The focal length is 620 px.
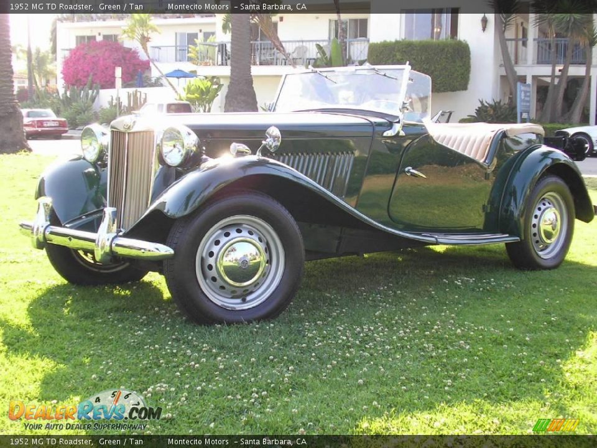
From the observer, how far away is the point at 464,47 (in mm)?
22438

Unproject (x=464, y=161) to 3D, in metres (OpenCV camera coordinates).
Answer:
(1.40, -0.53, 5.22)

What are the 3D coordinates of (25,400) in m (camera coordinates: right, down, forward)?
(-1.25, 0.81, 2.85)

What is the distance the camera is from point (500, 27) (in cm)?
2167

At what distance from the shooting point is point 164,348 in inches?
137

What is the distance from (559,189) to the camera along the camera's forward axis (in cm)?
568

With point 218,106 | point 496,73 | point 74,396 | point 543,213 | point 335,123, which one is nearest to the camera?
point 74,396

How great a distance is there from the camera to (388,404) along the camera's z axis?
9.41 ft

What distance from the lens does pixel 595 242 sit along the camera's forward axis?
6.79m

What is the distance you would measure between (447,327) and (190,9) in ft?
100

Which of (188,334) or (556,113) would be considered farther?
(556,113)

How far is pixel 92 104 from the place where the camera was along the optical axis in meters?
33.6

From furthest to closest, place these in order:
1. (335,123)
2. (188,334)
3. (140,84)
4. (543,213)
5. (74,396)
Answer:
(140,84) → (543,213) → (335,123) → (188,334) → (74,396)

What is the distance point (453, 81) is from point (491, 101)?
1.78 metres

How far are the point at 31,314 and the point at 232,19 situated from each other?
536 inches

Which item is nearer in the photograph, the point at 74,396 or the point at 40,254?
the point at 74,396

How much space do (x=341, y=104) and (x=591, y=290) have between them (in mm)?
2512

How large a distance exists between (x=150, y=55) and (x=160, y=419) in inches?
1506

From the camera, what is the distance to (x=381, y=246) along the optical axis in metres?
4.71

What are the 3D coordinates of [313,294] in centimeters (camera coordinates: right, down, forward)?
(12, 53, 471)

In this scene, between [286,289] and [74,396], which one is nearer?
[74,396]

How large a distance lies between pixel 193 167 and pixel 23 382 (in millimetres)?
1631

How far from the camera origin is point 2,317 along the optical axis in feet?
13.2
